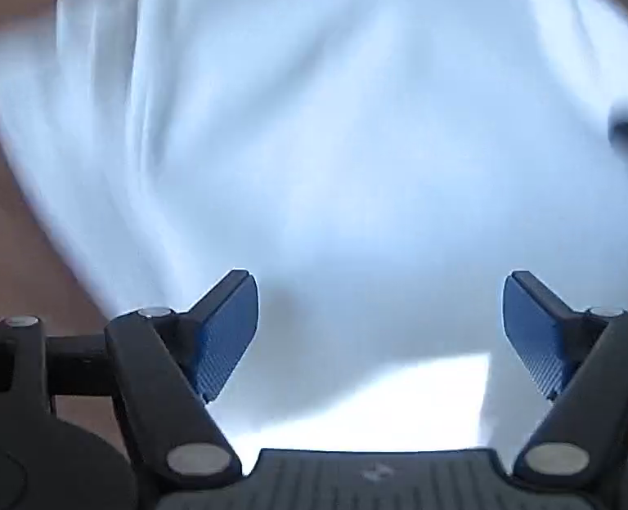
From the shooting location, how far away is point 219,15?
24.5 centimetres

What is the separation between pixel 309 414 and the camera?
197 millimetres

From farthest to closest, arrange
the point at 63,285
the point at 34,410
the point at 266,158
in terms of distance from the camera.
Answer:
1. the point at 266,158
2. the point at 63,285
3. the point at 34,410

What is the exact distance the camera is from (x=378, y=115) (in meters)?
0.25

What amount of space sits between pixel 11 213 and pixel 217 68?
3.88 inches

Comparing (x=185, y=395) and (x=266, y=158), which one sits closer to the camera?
(x=185, y=395)

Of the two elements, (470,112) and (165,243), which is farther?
(470,112)

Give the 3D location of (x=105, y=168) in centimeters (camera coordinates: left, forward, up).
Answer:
(7.2, 20.4, 2.8)

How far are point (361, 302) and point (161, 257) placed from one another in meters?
0.07

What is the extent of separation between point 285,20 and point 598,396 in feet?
0.73

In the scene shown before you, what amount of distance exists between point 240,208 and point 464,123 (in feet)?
0.37

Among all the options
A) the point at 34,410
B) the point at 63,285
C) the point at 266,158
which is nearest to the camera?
the point at 34,410

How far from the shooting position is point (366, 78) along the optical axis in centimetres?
25.6

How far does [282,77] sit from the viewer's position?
24.3 centimetres

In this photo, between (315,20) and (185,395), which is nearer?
(185,395)

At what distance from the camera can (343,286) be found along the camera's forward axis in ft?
0.72

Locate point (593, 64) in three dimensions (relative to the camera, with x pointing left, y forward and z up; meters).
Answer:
(-0.147, 0.290, 0.097)

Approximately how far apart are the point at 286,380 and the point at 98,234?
0.253 feet

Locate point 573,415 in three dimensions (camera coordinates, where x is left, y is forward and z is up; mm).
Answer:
(-32, 72, -22)

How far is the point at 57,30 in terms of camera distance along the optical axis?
22.0 centimetres

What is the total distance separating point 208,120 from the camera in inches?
8.84

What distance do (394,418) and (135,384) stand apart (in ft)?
0.45

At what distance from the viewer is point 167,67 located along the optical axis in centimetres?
22.5
